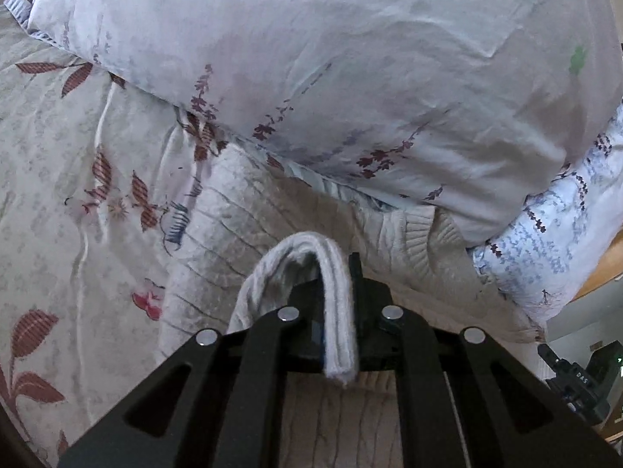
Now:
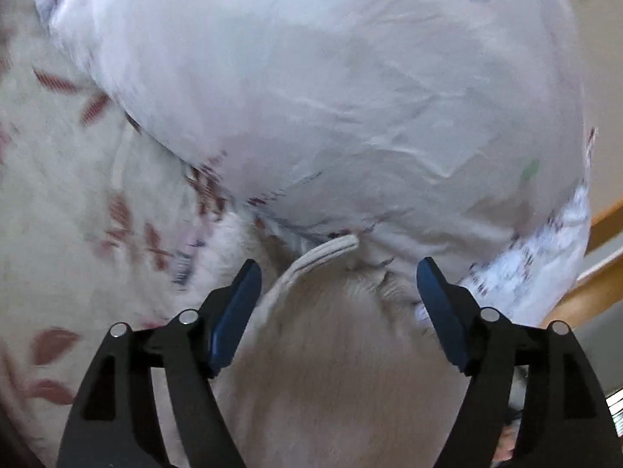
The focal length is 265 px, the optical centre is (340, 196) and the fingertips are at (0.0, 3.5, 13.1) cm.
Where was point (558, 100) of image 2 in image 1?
out of view
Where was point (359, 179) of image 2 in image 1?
[380, 66]
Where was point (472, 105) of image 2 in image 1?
out of view
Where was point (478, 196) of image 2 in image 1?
[530, 88]
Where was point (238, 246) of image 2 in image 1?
[239, 178]
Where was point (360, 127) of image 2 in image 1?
out of view
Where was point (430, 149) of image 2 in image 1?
[459, 19]
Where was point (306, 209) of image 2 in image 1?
[323, 123]
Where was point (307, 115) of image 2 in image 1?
out of view
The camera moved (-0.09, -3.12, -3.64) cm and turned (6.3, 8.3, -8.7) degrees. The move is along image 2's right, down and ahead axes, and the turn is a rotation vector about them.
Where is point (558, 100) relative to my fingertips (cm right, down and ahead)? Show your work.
Match in image 1: out of view, so can't triangulate
Depth by eye ~ 13.4 cm
Right of the camera ~ 15.8 cm
Down from the camera ~ -7.0 cm
Offset = (right, down, depth) - fingertips = (15.8, -7.0, 13.4) - (0.0, 3.5, 13.1) = (15.8, -10.5, 0.3) cm
Would closing now pinch that exact spot? no
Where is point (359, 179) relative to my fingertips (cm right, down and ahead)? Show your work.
Match in image 1: (380, 66)
Lens distortion: too large to triangulate
Depth by eye ~ 14.3 cm
Right of the camera = (x - centre x) * depth / focal length = (359 - 340) * 14.3 / 265 = 1.0 cm
Down from the camera = (y - centre y) * depth / focal length = (179 - 196) * 14.3 / 265 = -0.9 cm
Offset = (right, down, depth) - fingertips = (1.0, -0.9, 14.3) - (0.0, 3.5, 13.1) = (1.0, -4.4, 1.2) cm
Would closing now pinch that exact spot? no
